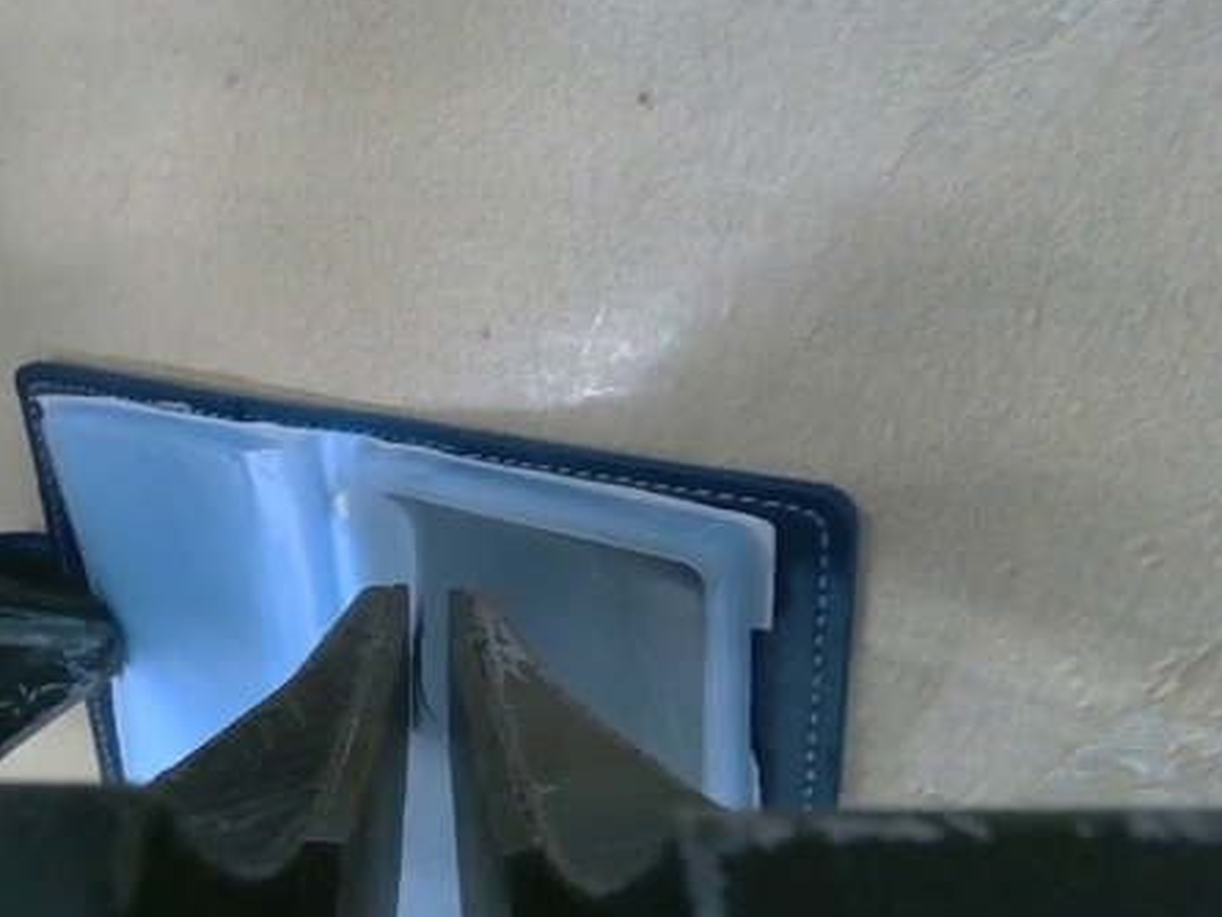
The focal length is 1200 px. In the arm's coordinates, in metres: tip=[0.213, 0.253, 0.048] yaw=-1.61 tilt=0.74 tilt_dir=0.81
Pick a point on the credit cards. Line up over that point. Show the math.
Credit cards: pixel (568, 623)
Spot straight below the gripper: (552, 530)
Offset right in the image ~ 0.003 m
Offset up in the image ~ -0.014 m
Image right, in the arm's axes = (cos(yaw), sin(yaw)) = (cos(-1.61), sin(-1.61)) = (-0.039, -0.999)
Image up, in the arm's axes = (-sin(yaw), cos(yaw)) = (0.999, -0.039)
Move = offset right * image right + offset up * image up = 0.003 * (-0.039, -0.999) + (-0.014) * (0.999, -0.039) = (-0.014, -0.002) m
Target = tip + move = (0.213, 0.253) + (-0.014, -0.002) = (0.199, 0.251) m
Distance to move = sqrt((-0.014)**2 + (-0.002)**2) = 0.014 m
Lined up before the move (within 0.02 m)? 0.014 < 0.02, so yes
